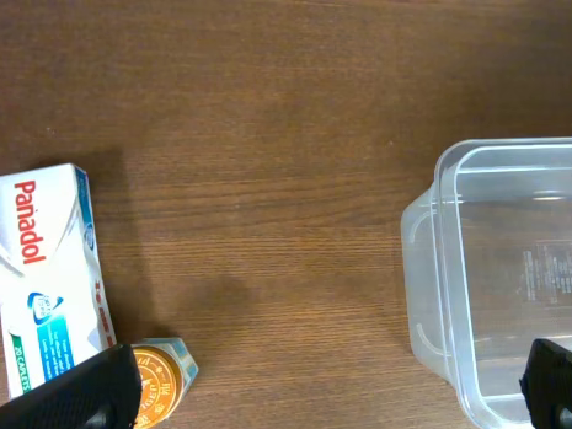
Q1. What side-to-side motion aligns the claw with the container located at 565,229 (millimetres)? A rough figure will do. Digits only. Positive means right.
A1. +172

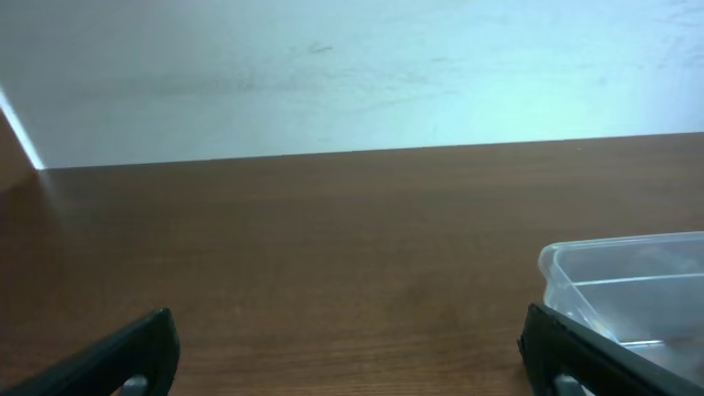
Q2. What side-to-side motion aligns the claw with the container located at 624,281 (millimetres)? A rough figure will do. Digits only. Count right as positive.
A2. +186

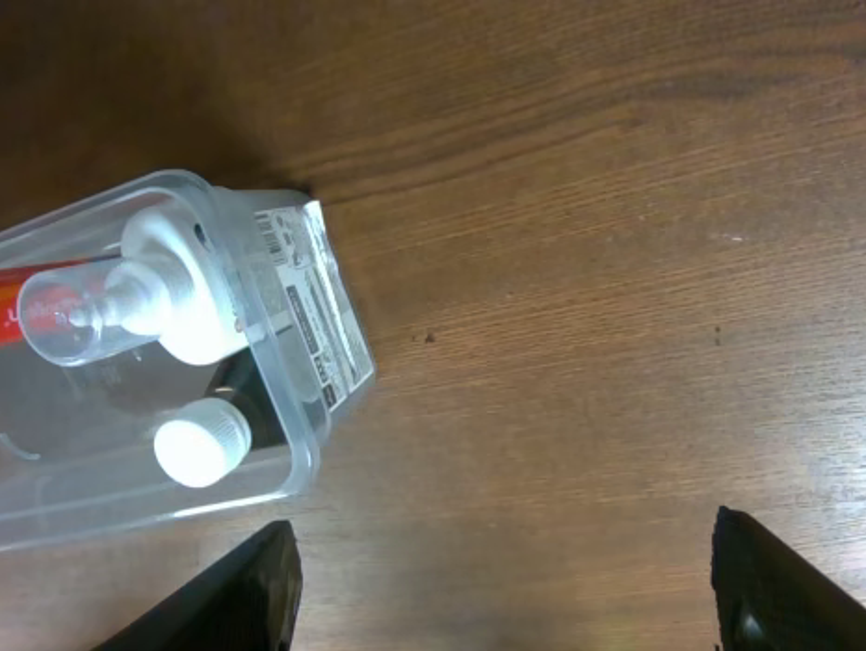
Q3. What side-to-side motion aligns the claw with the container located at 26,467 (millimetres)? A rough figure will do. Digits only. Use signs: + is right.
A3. -315

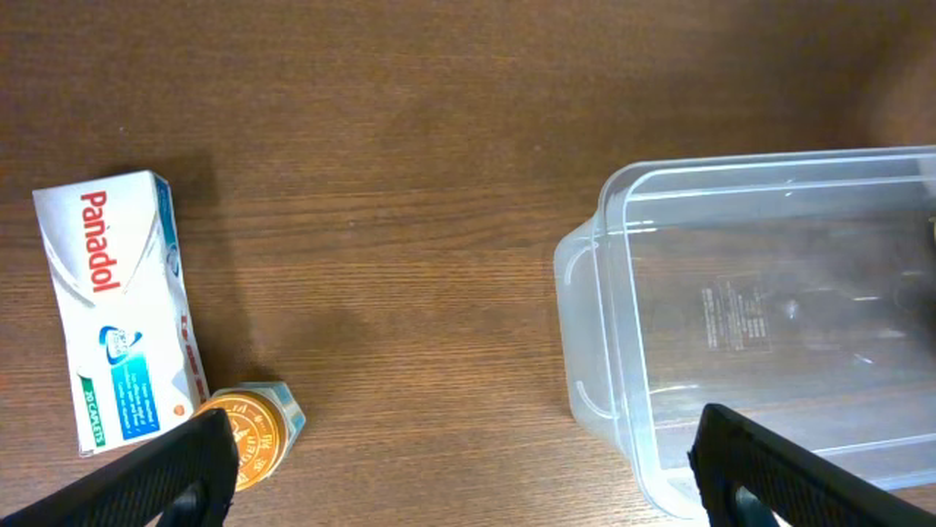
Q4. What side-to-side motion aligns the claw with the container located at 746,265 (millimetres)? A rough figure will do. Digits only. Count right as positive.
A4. +173

